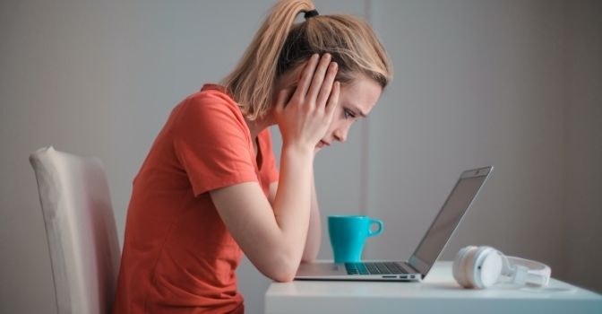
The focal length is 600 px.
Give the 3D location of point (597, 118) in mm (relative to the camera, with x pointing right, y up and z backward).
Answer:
(988, 127, -1995)

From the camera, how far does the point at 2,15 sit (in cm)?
222

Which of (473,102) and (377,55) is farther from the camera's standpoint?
(473,102)

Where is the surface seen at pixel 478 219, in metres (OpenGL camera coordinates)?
(0.64, -0.23, -2.16)

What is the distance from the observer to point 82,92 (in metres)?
2.23

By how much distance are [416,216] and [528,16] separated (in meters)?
0.82

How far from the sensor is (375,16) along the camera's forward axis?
7.23ft

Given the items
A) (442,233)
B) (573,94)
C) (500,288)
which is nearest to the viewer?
(500,288)

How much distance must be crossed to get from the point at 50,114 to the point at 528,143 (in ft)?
5.74

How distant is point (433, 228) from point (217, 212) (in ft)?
1.53

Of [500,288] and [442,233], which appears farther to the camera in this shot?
[442,233]

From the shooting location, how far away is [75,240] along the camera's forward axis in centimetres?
88

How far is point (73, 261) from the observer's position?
872mm

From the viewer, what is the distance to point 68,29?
88.0 inches

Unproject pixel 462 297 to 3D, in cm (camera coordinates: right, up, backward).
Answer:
(21, -18, -77)

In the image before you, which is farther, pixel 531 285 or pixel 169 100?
pixel 169 100

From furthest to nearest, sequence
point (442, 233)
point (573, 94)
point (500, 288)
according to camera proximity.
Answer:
point (573, 94) → point (442, 233) → point (500, 288)

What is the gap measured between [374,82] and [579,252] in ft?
4.23

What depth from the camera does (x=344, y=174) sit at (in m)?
2.21

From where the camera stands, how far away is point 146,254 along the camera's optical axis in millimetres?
1009

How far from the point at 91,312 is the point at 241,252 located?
292 millimetres

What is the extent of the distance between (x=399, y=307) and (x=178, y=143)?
0.46 meters

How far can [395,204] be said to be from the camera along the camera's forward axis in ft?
7.22
